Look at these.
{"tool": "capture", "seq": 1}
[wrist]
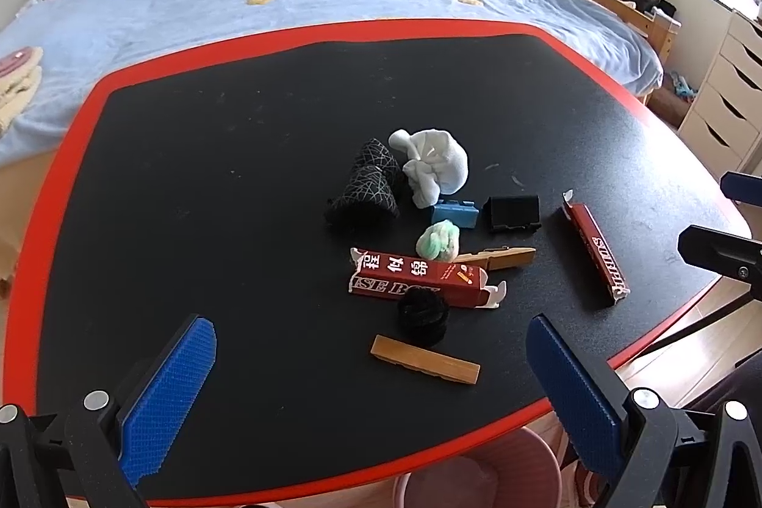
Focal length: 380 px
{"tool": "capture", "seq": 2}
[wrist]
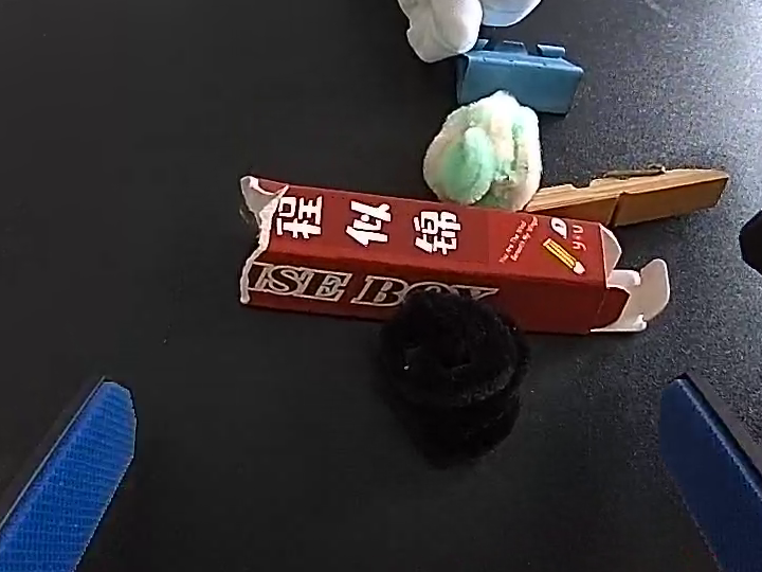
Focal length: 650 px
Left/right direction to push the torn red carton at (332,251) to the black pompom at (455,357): right.
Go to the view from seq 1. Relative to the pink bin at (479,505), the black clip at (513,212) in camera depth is closer.
